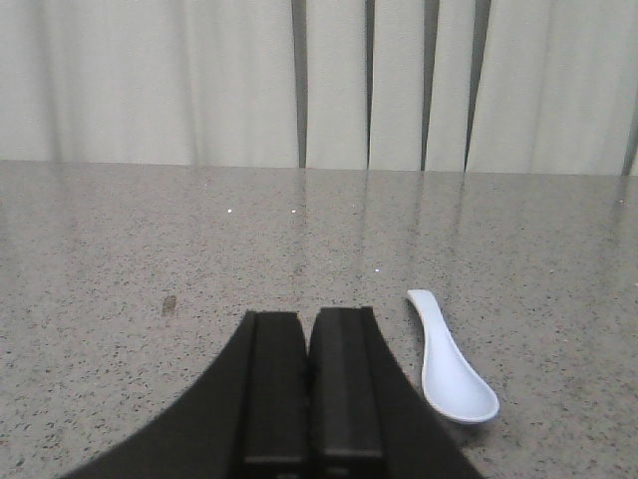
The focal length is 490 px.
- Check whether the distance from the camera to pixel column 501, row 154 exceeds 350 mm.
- Yes
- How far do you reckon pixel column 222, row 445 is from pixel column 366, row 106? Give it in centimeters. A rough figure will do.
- ~68 cm
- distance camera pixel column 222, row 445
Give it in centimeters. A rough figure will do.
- ~7 cm
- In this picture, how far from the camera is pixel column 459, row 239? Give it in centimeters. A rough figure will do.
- ~50 cm
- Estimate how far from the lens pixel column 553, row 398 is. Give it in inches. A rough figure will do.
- ~11 in
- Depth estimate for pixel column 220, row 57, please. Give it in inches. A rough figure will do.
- ~29 in
